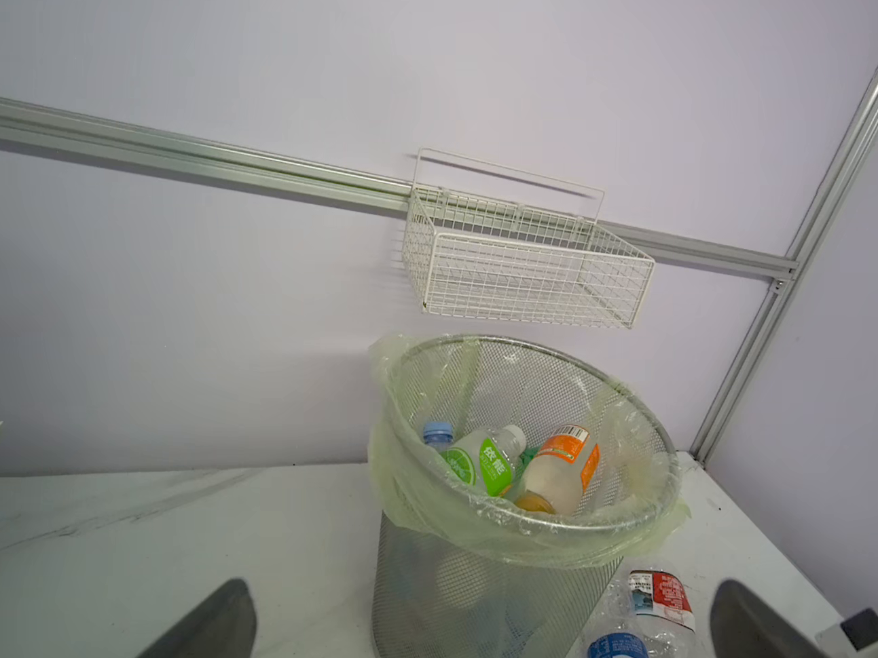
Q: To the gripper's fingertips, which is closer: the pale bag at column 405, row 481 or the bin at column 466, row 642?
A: pale bag
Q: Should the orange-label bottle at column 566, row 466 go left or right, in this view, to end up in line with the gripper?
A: left
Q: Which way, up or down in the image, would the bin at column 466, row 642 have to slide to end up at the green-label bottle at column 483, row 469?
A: up
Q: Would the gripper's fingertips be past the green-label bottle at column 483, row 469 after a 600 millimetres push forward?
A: Yes
